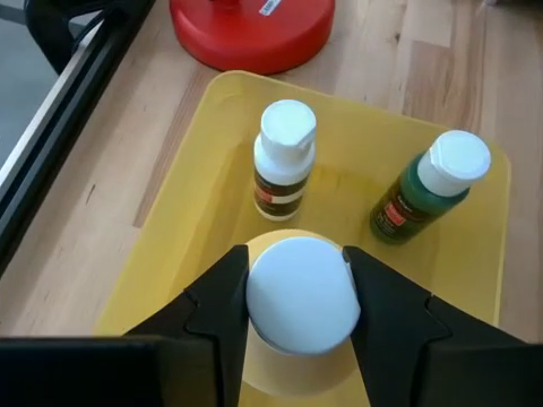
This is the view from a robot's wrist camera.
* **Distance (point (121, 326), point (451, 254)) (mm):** 220
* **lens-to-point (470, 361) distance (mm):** 50
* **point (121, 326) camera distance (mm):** 193
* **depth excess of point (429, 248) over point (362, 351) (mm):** 174
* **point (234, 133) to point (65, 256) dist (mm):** 150
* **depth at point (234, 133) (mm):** 286
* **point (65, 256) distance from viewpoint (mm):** 249
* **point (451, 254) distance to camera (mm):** 260
